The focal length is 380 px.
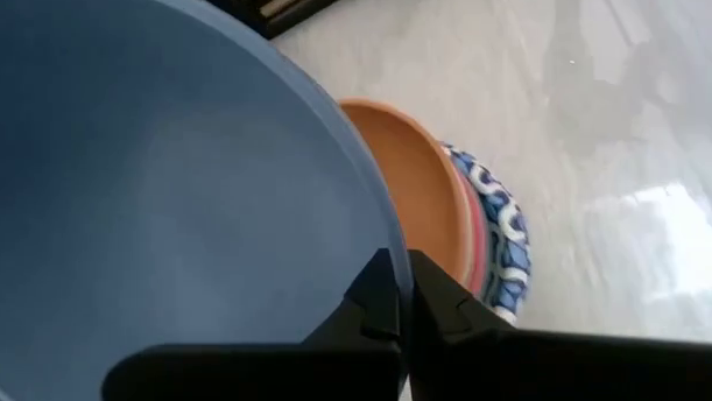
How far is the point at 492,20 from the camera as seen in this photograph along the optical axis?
0.359 metres

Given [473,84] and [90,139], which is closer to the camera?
[90,139]

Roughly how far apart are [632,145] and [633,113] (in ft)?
0.082

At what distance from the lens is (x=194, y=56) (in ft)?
0.325

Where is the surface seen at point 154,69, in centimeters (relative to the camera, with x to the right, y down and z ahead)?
(-5.7, -3.7, 10.4)

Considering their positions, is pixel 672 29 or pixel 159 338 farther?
pixel 672 29

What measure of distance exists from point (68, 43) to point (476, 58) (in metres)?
0.334

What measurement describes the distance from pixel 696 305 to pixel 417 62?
0.301 metres

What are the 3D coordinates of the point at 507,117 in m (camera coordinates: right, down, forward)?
(0.134, -0.074, 0.332)

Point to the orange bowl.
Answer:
(415, 189)

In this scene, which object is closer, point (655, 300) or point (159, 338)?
point (159, 338)

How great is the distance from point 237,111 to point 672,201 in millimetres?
304

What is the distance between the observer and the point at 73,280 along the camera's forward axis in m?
0.135

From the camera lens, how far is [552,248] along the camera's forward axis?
0.967 feet

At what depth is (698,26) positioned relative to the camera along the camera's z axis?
27.8 cm

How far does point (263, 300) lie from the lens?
12.8 cm

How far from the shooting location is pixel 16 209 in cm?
12.6

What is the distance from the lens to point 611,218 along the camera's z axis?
0.919ft
